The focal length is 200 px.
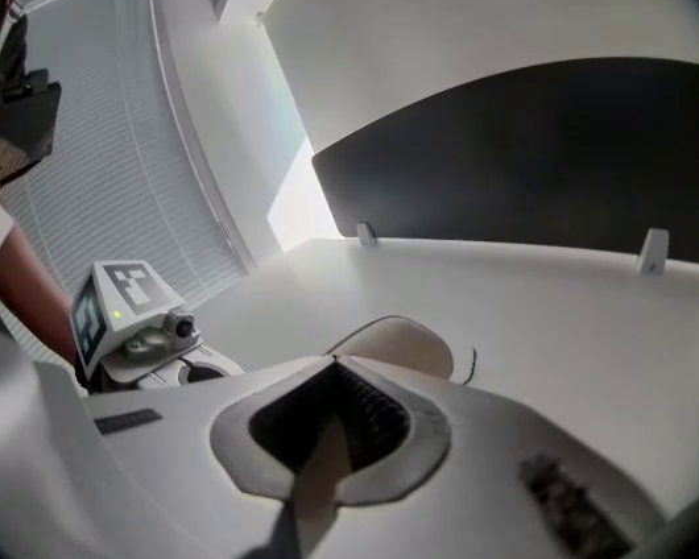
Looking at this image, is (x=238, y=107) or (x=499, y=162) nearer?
(x=499, y=162)

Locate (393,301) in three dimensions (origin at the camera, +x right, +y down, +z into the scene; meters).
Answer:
(0.065, 0.032, 0.290)

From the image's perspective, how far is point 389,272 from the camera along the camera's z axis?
1.168 ft

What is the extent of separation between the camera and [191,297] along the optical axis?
557mm

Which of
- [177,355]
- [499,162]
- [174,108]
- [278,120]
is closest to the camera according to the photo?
[177,355]

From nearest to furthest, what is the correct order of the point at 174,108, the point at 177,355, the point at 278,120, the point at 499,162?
1. the point at 177,355
2. the point at 499,162
3. the point at 174,108
4. the point at 278,120

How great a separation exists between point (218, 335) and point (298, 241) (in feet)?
1.549

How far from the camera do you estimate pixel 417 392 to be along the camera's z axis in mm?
70

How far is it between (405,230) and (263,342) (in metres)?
0.339

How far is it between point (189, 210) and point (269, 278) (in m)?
0.360

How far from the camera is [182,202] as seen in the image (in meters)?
0.482

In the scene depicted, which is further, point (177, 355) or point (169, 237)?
point (169, 237)

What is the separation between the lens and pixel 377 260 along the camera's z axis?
1.344 ft

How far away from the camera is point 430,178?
0.288m

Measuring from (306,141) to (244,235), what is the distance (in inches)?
17.53

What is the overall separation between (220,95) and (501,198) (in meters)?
0.863

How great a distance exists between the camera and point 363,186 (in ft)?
1.294

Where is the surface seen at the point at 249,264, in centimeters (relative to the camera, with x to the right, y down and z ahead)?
(-34.8, -4.8, 64.7)

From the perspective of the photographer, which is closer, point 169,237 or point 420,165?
point 420,165

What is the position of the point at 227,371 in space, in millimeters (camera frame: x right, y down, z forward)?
(-108, 86, 157)

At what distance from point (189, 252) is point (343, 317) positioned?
57.4 centimetres

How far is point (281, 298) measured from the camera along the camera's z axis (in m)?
0.415

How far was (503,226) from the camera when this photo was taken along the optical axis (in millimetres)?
253
